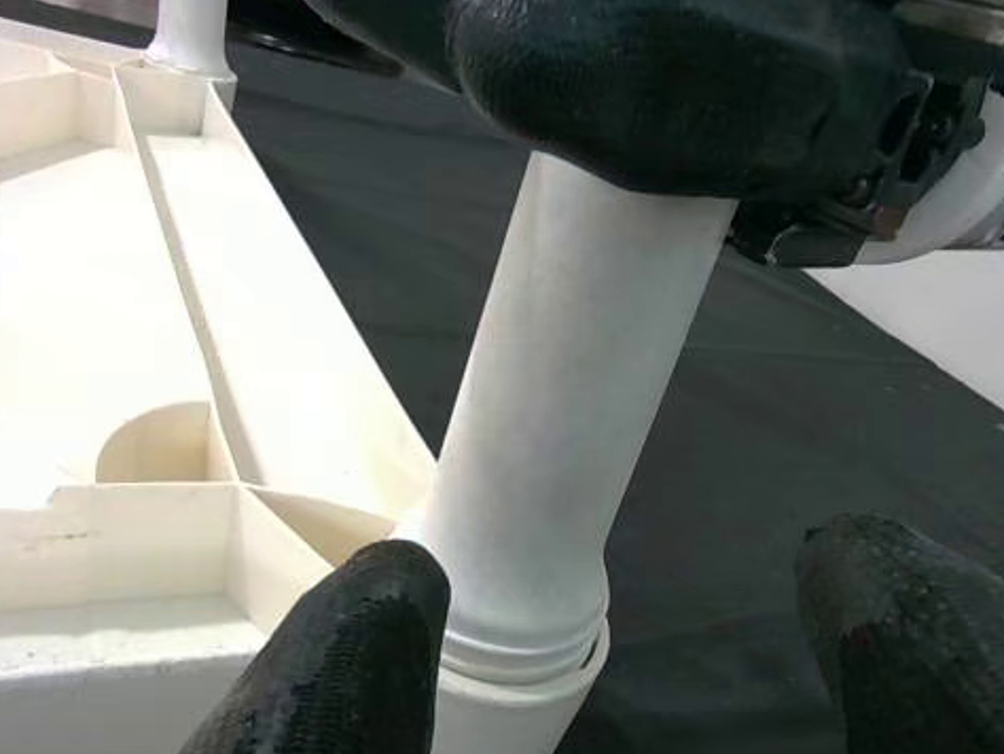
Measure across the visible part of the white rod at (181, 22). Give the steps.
Actual span ≈ 3.9 cm
Edges: (157, 22), (225, 22)
Span in the image = 225 − 157 = 68 px
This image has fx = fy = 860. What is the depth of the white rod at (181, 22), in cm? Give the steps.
Distance from the camera = focal length × actual span ÷ span in the image = 860 × 3.9 ÷ 68 = 49.3 cm
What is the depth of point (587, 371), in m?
0.156
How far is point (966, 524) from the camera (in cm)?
41.9
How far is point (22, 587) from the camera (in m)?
0.167
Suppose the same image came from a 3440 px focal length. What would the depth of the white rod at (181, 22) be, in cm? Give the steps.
Distance from the camera = focal length × actual span ÷ span in the image = 3440 × 3.9 ÷ 68 = 197.3 cm
